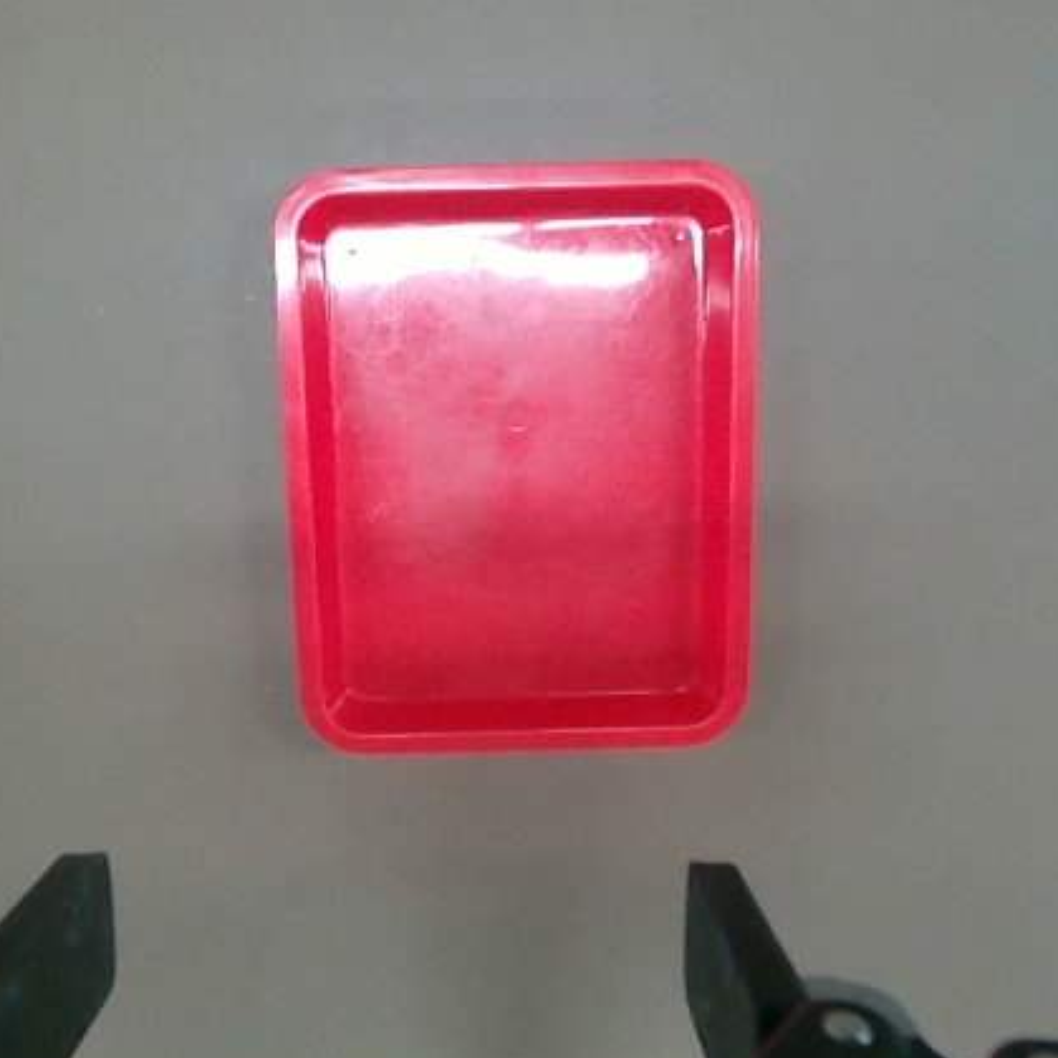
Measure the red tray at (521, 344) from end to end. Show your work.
True size ≈ 32.9 cm
Edges: (515, 168), (531, 749)
Size in the image = √((531 − 515)² + (749 − 168)²) = 581 px
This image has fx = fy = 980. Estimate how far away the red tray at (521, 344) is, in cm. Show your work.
Depth = focal length × true size ÷ size in the image = 980 × 32.9 ÷ 581 = 55.5 cm
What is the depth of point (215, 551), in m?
0.592
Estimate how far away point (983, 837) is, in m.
0.621
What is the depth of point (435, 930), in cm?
63.5
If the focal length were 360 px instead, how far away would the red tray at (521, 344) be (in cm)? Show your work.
Depth = focal length × true size ÷ size in the image = 360 × 32.9 ÷ 581 = 20.4 cm
